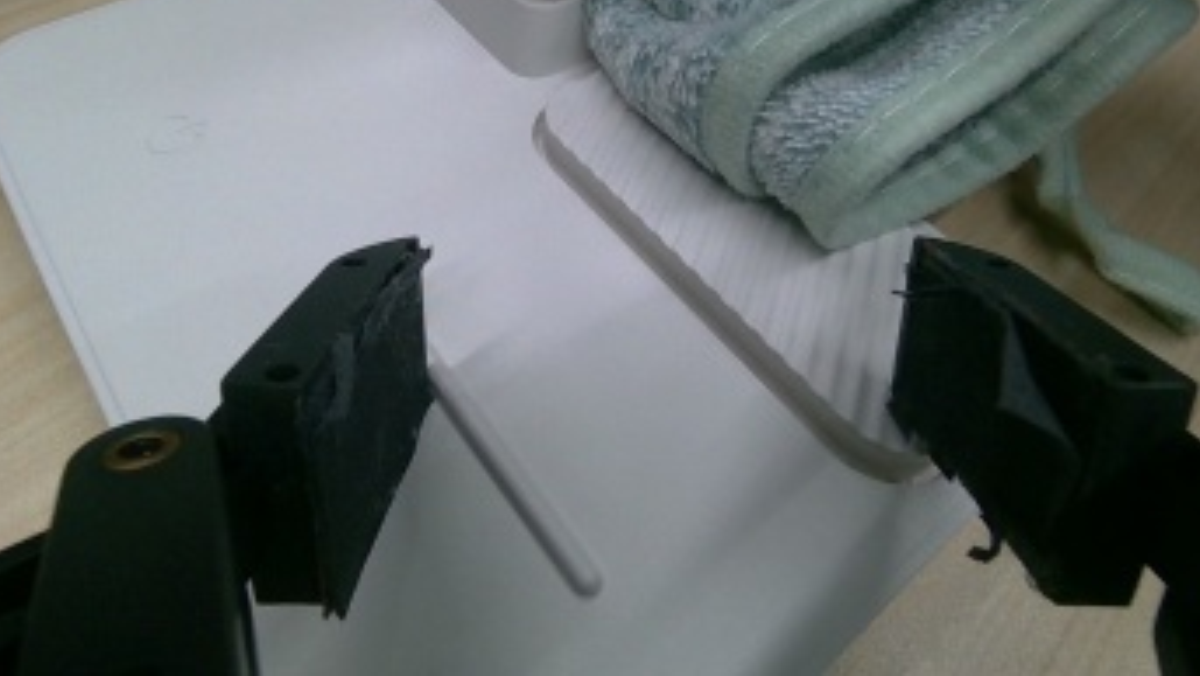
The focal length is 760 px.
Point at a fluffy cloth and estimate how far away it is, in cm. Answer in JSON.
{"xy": [865, 71], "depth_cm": 10.9}
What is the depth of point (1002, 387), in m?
0.072
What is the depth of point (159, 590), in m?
0.044
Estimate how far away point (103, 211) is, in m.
0.123
